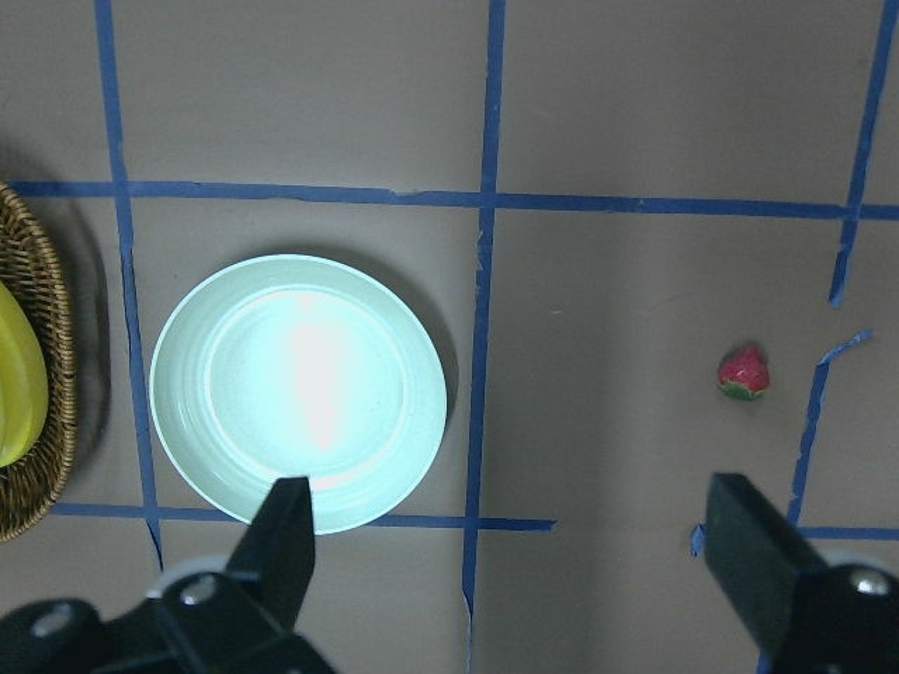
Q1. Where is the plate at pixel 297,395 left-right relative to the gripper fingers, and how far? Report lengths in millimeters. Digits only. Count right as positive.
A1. -131

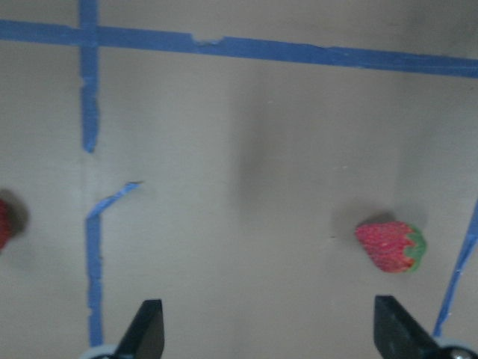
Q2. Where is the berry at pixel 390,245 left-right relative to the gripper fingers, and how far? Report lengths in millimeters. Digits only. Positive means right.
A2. +73

